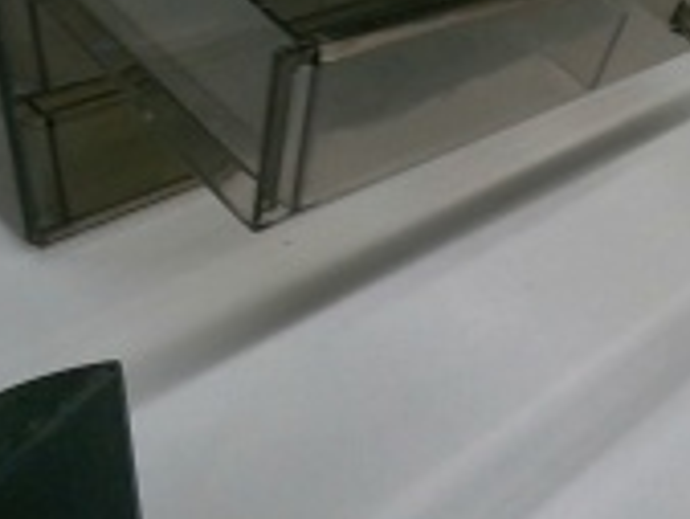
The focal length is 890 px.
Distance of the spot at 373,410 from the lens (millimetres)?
196

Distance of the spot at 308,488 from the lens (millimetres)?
181

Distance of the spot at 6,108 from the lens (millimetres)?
193

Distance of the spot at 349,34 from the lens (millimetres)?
116

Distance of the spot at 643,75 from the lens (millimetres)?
315

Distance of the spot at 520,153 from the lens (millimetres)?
271

